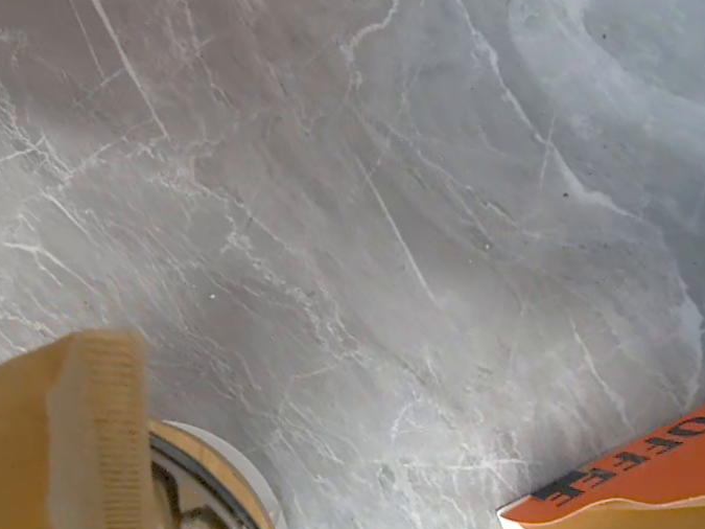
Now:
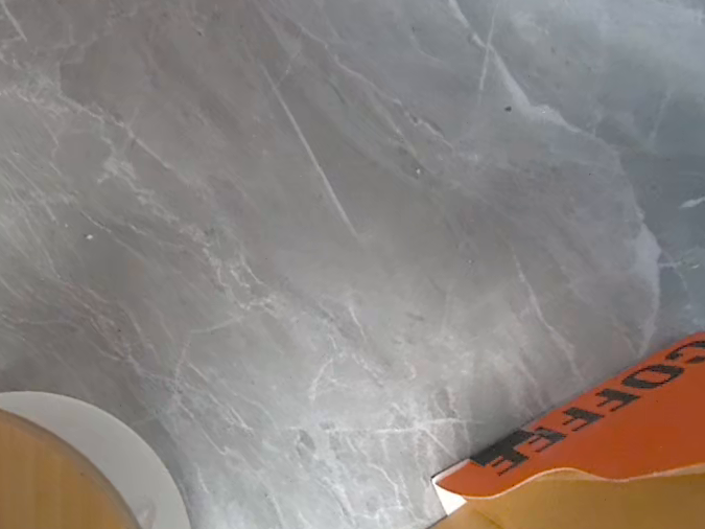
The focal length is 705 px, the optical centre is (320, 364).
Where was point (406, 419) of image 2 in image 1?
[475, 458]
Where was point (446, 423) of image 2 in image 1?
[510, 463]
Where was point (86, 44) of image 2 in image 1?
[216, 142]
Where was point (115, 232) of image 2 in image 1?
[233, 293]
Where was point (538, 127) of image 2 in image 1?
[591, 210]
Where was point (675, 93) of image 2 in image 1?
out of view
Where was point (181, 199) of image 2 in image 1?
[288, 266]
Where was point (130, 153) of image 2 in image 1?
[247, 228]
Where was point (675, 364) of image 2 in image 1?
out of view
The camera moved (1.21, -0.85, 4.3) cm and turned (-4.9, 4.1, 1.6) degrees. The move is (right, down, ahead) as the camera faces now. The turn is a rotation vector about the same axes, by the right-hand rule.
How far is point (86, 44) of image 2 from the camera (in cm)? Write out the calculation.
In image 1: (216, 142)
Lens distortion: small, but non-square pixels can throw off triangulation
Estimated depth ≈ 23.6 cm
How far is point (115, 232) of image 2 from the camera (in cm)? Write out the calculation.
In image 1: (233, 293)
Lens distortion: small, but non-square pixels can throw off triangulation
Estimated depth ≈ 23.7 cm
